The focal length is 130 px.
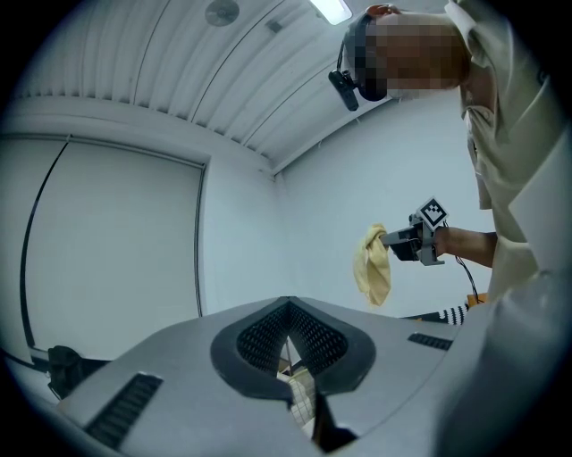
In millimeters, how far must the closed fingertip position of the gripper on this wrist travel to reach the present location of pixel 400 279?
1335

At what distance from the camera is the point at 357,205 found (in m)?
1.28

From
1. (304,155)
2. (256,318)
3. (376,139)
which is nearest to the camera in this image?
(256,318)

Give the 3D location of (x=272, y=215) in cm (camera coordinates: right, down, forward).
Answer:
(-18.8, -17.8, 178.8)

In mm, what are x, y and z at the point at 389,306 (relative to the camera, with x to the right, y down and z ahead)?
(921, 699, 933)

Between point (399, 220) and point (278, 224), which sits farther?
point (278, 224)

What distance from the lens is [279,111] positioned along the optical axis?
4.216 ft

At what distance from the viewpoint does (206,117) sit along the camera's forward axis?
1161 mm

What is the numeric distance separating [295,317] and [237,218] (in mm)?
1430

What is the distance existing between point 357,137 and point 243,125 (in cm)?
139.6

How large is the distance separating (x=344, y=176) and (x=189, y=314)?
2.08m

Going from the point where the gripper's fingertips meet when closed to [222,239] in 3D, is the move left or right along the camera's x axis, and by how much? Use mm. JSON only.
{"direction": "left", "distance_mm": 618}

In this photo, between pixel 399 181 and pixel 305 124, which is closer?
pixel 399 181

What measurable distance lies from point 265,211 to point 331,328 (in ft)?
5.66

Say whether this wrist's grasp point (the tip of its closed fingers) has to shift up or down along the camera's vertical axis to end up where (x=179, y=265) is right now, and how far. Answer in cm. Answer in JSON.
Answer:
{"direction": "down", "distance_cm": 27.5}

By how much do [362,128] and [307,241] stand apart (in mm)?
1577

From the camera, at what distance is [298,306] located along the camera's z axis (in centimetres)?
8.9

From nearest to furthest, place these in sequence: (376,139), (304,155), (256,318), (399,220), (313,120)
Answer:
(256,318) < (399,220) < (376,139) < (313,120) < (304,155)

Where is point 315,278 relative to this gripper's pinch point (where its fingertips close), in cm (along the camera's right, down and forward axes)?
(33.4, 52.7, 137.1)

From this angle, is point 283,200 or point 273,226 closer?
point 273,226

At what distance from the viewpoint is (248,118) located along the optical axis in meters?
1.31

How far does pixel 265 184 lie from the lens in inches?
75.37

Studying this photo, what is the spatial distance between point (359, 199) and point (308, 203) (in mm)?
628

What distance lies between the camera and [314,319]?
74mm

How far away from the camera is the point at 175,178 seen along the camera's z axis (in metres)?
1.17

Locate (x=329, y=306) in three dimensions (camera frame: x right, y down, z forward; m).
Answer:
(0.031, 0.057, 0.088)

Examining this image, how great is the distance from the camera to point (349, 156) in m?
1.38
